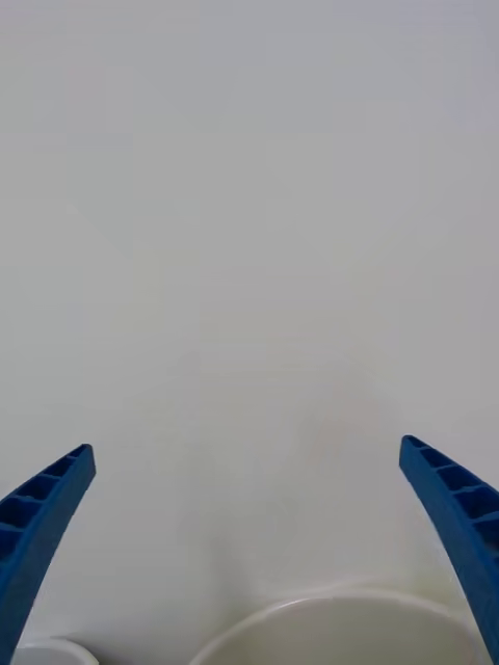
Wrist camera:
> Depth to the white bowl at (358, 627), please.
9.3 inches
